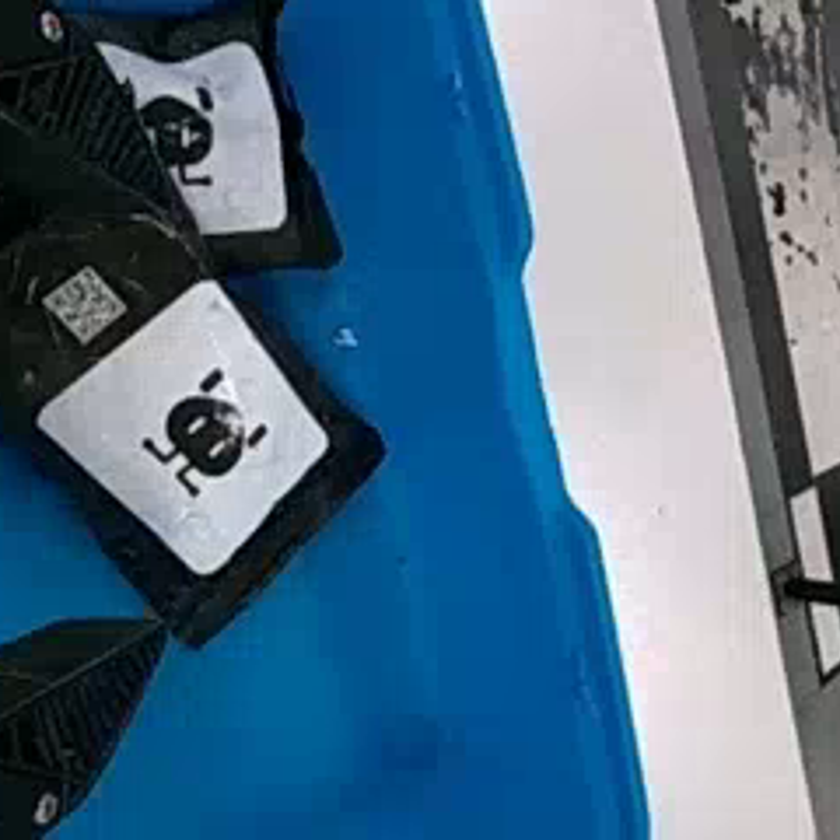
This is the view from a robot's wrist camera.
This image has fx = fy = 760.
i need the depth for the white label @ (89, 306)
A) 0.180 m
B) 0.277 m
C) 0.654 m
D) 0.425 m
A
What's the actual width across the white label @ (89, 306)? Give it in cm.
1.4 cm
